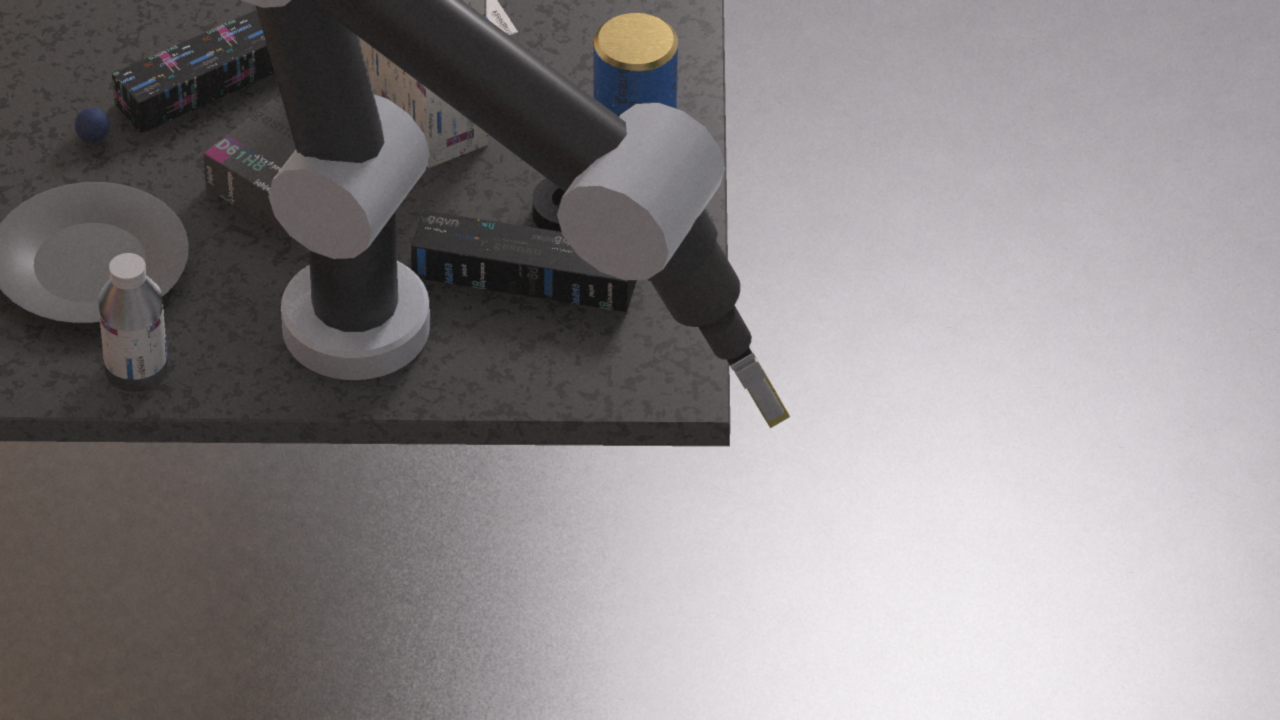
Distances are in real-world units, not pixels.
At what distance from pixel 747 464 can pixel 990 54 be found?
0.688 meters

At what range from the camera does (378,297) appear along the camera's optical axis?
4.339m

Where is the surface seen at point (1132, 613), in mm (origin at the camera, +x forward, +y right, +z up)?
(5205, 498, -256)

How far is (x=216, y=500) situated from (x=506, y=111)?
1361 mm

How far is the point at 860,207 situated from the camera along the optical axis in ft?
18.393

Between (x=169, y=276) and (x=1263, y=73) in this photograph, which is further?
(x=1263, y=73)

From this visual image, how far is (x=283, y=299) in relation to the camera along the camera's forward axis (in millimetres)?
4389

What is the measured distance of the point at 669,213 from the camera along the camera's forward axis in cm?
398.3

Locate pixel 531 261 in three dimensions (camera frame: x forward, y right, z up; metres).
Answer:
(4.415, -0.093, 0.084)

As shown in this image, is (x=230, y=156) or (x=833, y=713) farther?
(x=833, y=713)

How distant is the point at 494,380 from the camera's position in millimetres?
4371

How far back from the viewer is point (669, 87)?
4.518 meters

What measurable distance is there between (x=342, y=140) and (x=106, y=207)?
14.44 inches

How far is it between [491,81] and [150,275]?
21.13 inches

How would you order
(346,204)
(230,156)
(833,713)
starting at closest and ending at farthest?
(346,204), (230,156), (833,713)

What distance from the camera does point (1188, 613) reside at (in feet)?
17.080

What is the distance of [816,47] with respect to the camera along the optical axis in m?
5.783
